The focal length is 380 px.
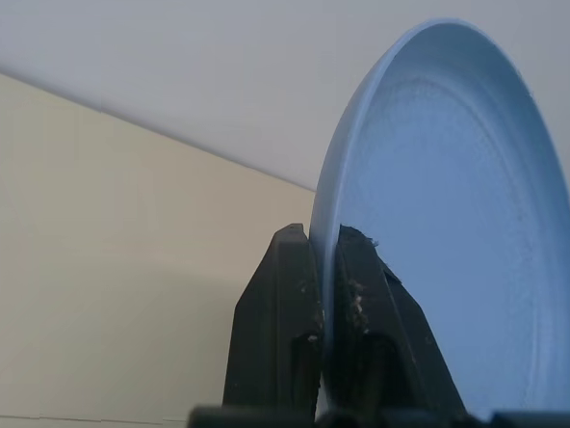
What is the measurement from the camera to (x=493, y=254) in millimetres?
186

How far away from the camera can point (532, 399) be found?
0.178m

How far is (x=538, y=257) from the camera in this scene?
0.702 ft

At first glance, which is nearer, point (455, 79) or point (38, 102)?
point (455, 79)

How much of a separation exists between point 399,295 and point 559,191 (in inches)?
7.75

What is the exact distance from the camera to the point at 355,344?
62mm

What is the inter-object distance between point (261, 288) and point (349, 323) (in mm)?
17

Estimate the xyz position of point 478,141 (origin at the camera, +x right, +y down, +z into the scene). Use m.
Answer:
(0.092, -0.035, 0.180)

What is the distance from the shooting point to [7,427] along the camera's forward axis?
21.9 centimetres

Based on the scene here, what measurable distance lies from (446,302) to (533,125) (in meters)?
0.114

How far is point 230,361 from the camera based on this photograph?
0.061m

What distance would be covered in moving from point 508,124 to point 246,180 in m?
0.387

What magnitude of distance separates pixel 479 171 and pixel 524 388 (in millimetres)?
107

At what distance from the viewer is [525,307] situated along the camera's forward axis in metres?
0.201

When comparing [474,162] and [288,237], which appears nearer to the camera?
[288,237]

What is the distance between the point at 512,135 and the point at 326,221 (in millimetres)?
164

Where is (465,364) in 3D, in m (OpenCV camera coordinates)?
(0.076, 0.064, 0.158)

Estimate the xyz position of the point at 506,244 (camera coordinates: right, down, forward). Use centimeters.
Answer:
(11.5, 1.6, 19.6)

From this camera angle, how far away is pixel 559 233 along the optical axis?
8.41 inches

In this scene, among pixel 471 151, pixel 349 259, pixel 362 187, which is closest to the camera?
pixel 349 259

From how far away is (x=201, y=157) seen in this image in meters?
0.520

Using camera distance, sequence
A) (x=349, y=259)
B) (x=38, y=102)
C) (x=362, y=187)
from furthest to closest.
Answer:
(x=38, y=102)
(x=362, y=187)
(x=349, y=259)

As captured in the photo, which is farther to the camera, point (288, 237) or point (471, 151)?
point (471, 151)
